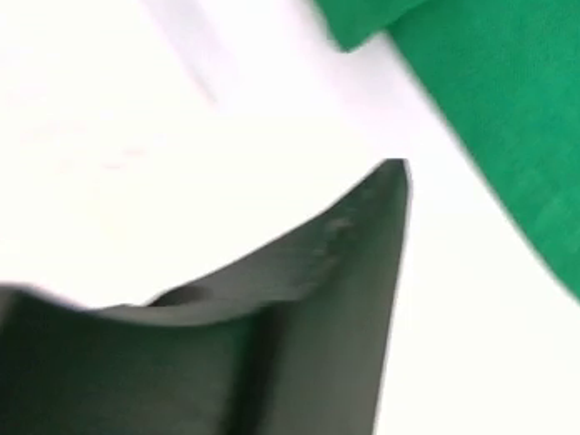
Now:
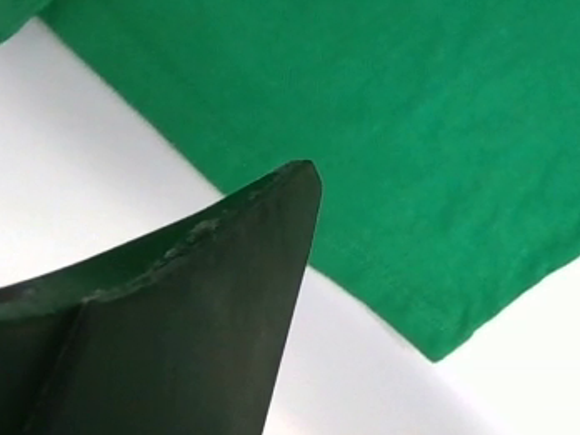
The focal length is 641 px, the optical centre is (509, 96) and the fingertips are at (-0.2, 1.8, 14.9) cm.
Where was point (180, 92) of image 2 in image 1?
[490, 111]
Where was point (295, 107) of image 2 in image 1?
out of view
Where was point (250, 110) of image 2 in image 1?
[548, 136]
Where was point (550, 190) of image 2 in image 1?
out of view
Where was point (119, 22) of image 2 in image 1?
[449, 40]
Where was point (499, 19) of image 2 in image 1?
out of view
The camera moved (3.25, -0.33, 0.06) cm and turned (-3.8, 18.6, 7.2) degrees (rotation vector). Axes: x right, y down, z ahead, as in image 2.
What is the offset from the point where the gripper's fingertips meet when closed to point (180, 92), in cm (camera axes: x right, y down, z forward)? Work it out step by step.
In image 1: (490, 111)
Lens distortion: small
With the camera's turn undone = (490, 111) rotated by (3.8, -18.6, -7.2) degrees = (272, 84)
Disparity in x = 272 − 180 = 92 px
Pixels from centre = 272 − 509 = -237 px
Depth = (focal length × move right − pixels from centre × move ahead) / disparity = (641 × 3.25 − (-237) × 0.06) / 92 = (2083.25 − (-14.22)) / 92 = 2097.47 / 92 = 22.8 cm
Right of the camera ≈ -11.9 cm
Down from the camera ≈ -0.2 cm
From the fingertips = (right, down, depth) − fingertips = (-11.9, -0.2, 22.8) − (-0.2, 1.8, 14.9) = (-11.7, -2.0, 7.9) cm
Between the fingers? no
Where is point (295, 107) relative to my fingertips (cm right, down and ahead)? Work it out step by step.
In image 1: out of view, so can't triangulate
Depth ≈ 23.4 cm
Right of the camera = (x − centre x) × depth / focal length = (295 − 509) × 23.4 / 641 = -7.8 cm
Down from the camera = (y − centre y) × depth / focal length = (107 − 96) × 23.4 / 641 = 0.4 cm
From the fingertips = (right, down, depth) − fingertips = (-7.8, 0.4, 23.4) − (-0.2, 1.8, 14.9) = (-7.6, -1.4, 8.5) cm
Between the fingers? no
